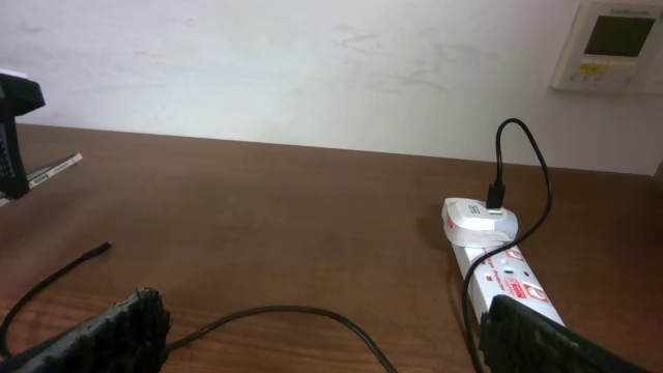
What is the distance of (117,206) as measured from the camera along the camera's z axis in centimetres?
42.9

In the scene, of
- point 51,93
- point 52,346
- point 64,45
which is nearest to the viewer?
point 52,346

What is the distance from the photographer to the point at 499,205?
0.356 metres

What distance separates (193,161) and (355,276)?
353 millimetres

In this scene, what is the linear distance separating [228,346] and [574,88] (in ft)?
1.996

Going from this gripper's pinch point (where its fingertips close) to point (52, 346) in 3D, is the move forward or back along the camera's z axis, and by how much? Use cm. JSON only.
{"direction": "back", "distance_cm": 3.3}

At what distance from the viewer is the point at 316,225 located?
417 mm

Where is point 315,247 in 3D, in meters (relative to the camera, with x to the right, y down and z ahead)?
(-0.015, 0.070, 0.381)

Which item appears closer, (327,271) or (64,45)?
(327,271)

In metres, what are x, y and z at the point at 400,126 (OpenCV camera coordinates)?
(0.128, -0.104, 0.599)

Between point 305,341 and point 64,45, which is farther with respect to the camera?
point 64,45

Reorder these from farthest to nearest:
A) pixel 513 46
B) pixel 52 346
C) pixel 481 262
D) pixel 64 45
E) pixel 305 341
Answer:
pixel 64 45
pixel 513 46
pixel 481 262
pixel 305 341
pixel 52 346

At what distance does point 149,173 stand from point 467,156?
0.539 metres

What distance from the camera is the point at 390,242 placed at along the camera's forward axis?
0.397m

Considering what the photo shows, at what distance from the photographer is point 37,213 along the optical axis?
15.90 inches

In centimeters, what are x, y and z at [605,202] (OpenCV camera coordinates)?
(42.5, 2.7, 51.1)

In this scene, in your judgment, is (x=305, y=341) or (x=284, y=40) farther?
(x=284, y=40)

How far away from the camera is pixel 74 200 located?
17.12 inches

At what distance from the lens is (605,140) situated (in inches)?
22.84

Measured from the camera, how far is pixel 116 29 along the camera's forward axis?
1.824ft

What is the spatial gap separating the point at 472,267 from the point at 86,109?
705mm

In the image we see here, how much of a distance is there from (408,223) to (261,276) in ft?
0.657

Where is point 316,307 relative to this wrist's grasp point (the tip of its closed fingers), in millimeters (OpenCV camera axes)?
(-11, 77, 212)

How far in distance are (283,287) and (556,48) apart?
1.777 ft

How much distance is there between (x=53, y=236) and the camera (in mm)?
370

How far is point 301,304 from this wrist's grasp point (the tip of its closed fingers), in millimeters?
229

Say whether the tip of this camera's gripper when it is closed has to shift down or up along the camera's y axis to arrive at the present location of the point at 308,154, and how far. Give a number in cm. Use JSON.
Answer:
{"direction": "up", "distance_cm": 8.9}
